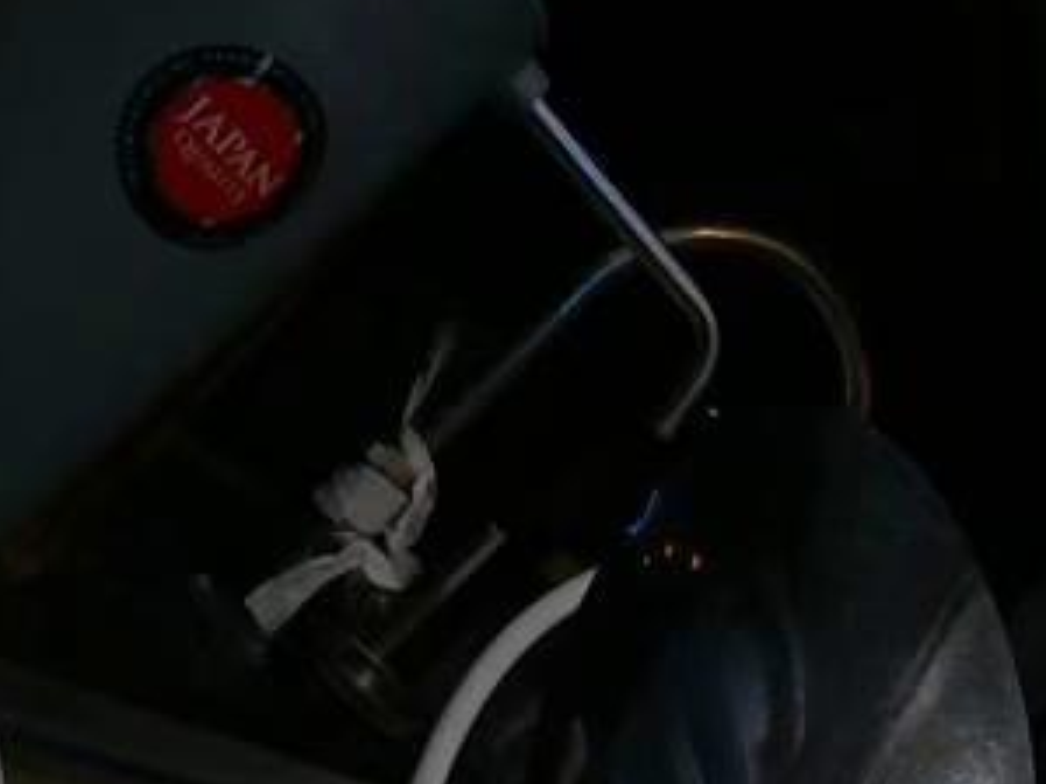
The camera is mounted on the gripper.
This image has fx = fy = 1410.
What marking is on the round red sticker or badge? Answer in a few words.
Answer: Pale lettering, including "JAPAN"
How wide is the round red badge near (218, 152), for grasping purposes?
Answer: 4 centimeters.
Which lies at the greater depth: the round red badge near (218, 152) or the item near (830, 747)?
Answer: The round red badge.
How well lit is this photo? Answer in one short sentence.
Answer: The photo is very dark, with much of the scene lost in shadow.
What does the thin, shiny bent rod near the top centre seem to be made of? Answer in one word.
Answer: Metal
